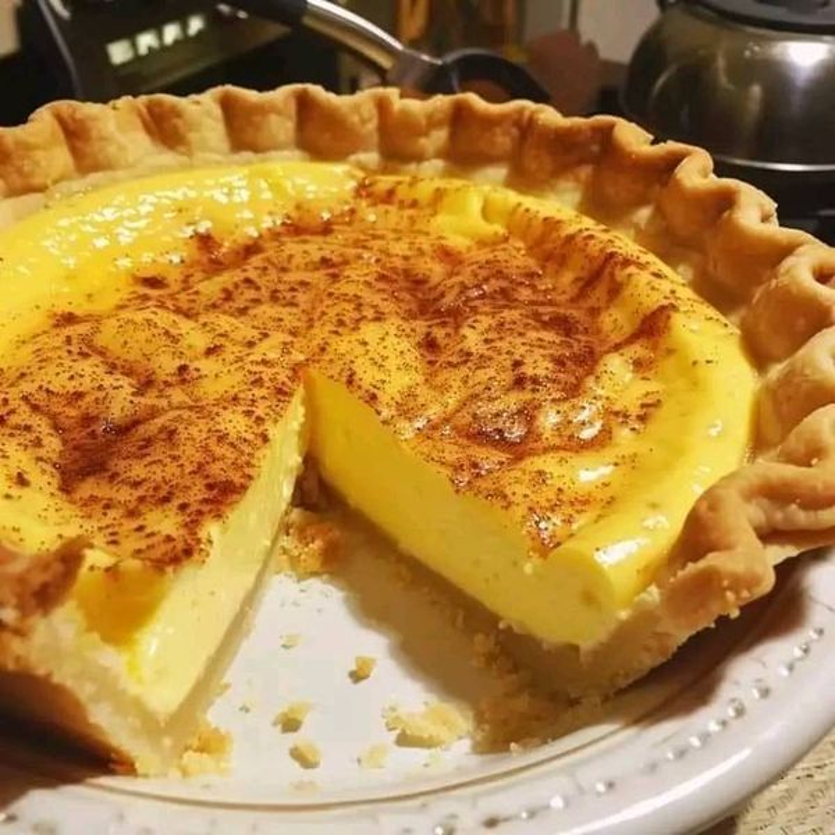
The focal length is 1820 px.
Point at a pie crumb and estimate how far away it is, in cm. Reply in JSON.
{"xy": [427, 725], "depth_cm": 45.0}
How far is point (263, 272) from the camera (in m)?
0.549
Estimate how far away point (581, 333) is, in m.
0.521
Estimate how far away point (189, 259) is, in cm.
56.0
